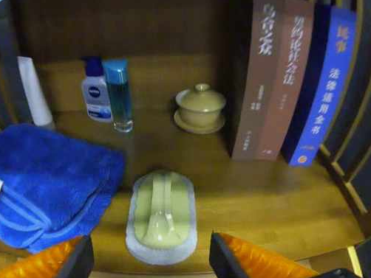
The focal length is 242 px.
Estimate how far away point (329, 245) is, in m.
0.205
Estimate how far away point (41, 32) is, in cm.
36.1
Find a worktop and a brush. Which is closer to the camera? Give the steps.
Worktop: at (264, 199), depth ≈ 27.8 cm
Brush: at (161, 218), depth ≈ 21.2 cm
Comparison: 21.2 < 27.8
Answer: brush
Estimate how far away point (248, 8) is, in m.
0.218
